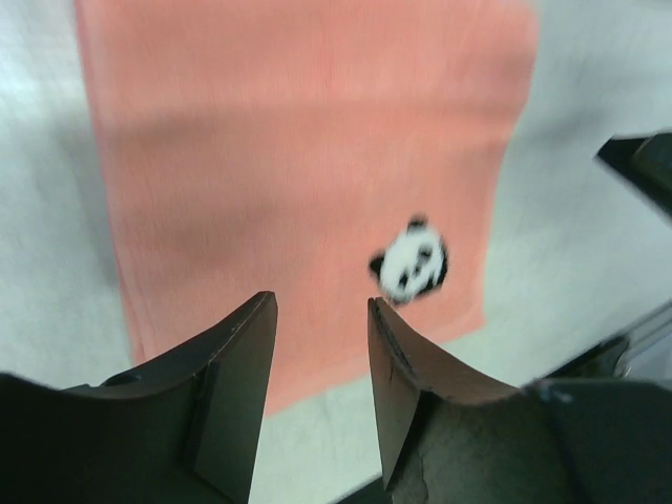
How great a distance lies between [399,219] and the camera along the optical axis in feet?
0.896

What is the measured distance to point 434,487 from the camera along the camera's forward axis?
6.3cm

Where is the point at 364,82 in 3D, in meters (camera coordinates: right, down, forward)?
(0.018, -0.100, 0.236)

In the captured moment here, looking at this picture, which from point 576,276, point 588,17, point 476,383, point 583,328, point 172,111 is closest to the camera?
point 476,383

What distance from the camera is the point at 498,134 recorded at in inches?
12.00

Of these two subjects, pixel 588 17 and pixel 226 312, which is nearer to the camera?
pixel 226 312

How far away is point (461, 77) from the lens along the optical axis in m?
0.273

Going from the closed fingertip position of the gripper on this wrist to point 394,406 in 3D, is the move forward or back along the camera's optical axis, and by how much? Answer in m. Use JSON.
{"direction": "back", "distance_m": 0.062}

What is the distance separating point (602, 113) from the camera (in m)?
0.369

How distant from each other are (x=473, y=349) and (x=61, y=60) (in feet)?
1.120

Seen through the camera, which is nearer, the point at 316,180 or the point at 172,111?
the point at 172,111

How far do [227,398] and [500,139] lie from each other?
0.289 m

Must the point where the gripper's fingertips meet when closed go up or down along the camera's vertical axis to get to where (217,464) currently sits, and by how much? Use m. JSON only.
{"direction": "down", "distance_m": 0.026}

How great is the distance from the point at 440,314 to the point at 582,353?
261mm

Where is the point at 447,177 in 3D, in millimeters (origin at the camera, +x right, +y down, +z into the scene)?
(80, -55, 289)

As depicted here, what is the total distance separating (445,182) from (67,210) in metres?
0.225

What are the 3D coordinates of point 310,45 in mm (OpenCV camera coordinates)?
(-12, -110, 214)

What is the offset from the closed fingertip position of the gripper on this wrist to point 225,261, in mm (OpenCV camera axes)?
(-52, -14, 69)

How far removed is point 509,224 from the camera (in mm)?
340

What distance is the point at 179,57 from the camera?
18.3 centimetres

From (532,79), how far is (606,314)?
1.028 feet

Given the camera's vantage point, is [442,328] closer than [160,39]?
No

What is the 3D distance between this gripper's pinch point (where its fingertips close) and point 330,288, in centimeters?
10.9

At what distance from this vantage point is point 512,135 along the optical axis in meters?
0.314

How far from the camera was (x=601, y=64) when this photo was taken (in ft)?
1.147

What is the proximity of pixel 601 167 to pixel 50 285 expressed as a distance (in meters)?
0.446

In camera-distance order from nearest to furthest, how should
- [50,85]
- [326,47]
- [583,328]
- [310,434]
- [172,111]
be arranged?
[50,85], [172,111], [326,47], [310,434], [583,328]
